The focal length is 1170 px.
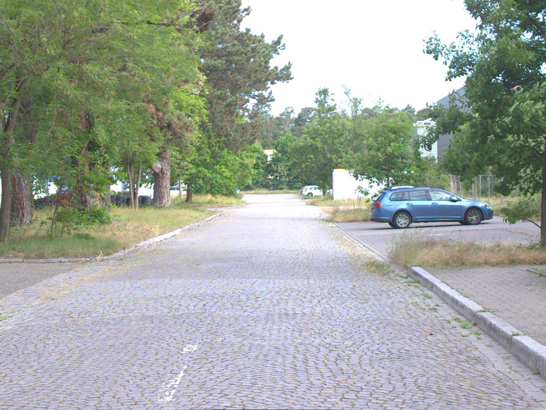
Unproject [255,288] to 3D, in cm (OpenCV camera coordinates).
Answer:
(-26, 125, 1768)

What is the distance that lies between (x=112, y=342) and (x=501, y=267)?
996 centimetres

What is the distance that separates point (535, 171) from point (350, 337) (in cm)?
1104

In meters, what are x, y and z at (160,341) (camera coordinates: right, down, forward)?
(-1.11, 1.34, 11.56)

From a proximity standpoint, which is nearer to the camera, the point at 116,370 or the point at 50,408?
the point at 50,408

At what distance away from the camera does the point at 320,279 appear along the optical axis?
19232mm

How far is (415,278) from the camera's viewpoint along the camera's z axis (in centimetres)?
2018

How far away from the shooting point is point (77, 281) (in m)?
20.4

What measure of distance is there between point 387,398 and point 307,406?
2.65 ft

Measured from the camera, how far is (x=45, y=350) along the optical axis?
37.5ft

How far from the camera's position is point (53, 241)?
28.6 meters

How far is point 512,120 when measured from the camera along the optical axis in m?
21.2

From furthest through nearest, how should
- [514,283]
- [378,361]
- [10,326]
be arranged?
[514,283] → [10,326] → [378,361]

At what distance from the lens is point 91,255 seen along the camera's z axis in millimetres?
25848

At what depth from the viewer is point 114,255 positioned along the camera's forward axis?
2650 cm

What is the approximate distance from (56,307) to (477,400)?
8063 millimetres

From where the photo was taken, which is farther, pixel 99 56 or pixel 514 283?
pixel 99 56

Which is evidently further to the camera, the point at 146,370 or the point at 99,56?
the point at 99,56

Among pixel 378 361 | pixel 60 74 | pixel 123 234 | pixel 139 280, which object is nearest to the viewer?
pixel 378 361

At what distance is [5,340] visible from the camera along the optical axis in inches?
485

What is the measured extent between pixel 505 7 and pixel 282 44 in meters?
43.3

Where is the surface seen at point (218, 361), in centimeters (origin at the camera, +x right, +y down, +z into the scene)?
(-48, 135, 1020)

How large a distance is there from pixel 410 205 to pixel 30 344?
32.0m
